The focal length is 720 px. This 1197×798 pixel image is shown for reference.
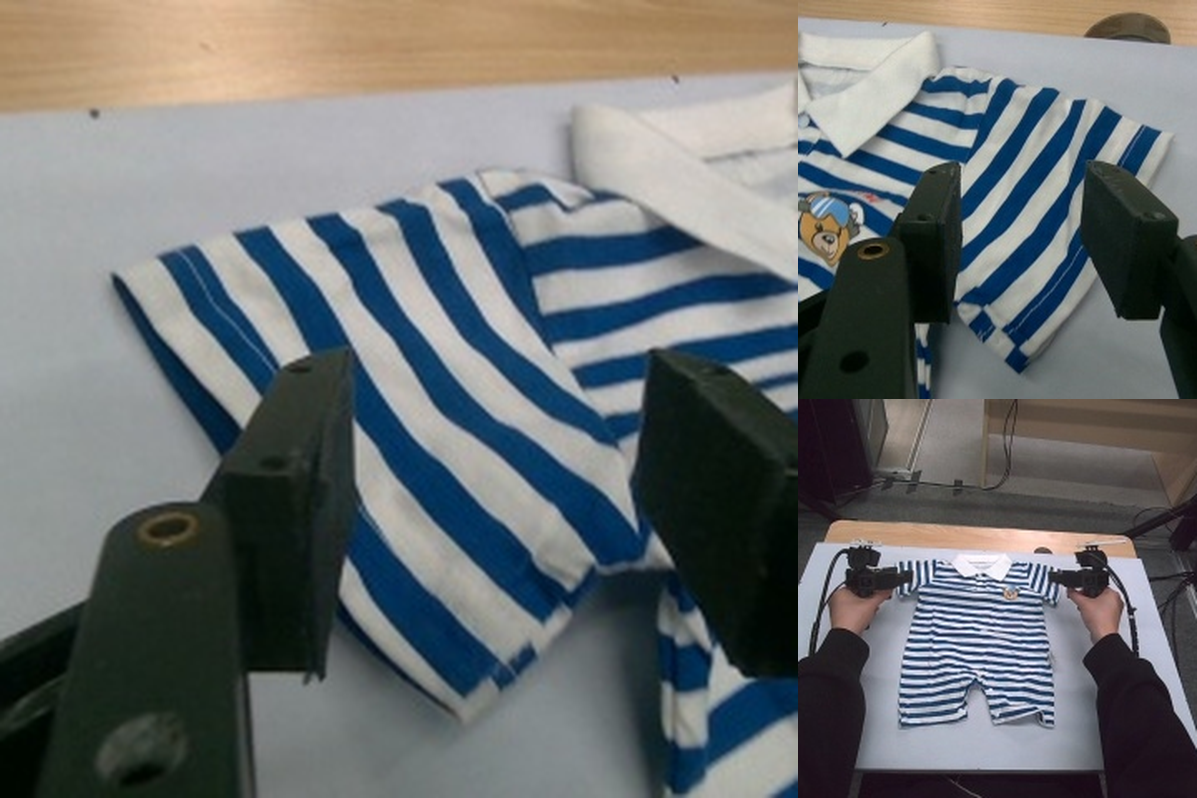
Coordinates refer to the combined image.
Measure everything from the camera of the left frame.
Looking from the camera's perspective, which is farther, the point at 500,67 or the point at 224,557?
the point at 500,67

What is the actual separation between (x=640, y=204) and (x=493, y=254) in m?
0.052

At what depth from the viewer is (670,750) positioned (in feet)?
0.449

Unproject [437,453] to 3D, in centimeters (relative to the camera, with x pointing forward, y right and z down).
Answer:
(15.7, 0.8, 1.2)

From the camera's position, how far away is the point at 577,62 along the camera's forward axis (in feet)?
0.918

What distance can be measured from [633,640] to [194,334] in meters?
0.112

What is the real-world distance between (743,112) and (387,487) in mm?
206

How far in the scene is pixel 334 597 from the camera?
89 mm

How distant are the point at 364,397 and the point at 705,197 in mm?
132

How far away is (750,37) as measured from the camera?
33.2 centimetres

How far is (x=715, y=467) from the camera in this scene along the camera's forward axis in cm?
8.3

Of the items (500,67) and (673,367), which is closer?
(673,367)

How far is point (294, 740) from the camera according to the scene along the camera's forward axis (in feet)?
0.405

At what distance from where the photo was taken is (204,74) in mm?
224

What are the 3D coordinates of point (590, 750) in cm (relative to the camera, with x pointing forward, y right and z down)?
(13.4, 3.6, 6.6)

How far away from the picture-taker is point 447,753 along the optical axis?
12.8 centimetres

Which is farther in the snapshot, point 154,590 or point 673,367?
point 673,367

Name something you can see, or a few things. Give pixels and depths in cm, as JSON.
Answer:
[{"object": "plain white collar", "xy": [735, 157], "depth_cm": 24.3}]
